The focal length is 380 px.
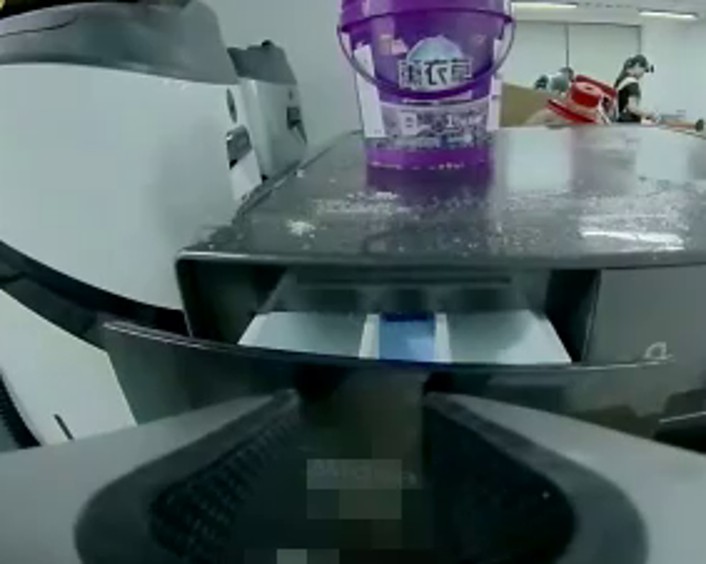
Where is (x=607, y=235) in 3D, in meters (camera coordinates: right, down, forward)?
(0.125, -0.019, 0.162)

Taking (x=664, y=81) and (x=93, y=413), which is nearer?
(x=93, y=413)

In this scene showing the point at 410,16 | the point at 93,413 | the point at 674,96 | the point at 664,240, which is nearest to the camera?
the point at 664,240

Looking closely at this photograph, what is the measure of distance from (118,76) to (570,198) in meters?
0.44

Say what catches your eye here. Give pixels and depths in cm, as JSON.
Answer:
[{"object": "purple bucket", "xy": [425, 66], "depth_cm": 27.7}]

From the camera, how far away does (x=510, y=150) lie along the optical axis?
1.269 feet

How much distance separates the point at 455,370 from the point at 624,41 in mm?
7398

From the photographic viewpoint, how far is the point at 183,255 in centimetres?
19.5

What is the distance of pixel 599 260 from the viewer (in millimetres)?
147

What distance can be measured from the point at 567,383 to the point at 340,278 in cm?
10.6

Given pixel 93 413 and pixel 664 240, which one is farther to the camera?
pixel 93 413

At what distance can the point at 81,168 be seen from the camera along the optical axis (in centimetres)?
33.8

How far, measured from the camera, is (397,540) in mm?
149

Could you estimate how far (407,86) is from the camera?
0.955 ft

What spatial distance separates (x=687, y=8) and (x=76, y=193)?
7188 millimetres

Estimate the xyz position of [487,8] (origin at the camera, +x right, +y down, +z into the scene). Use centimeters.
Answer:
(11.5, -22.8, 25.5)

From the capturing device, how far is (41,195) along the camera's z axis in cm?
33.2

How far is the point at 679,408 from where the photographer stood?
0.17 metres
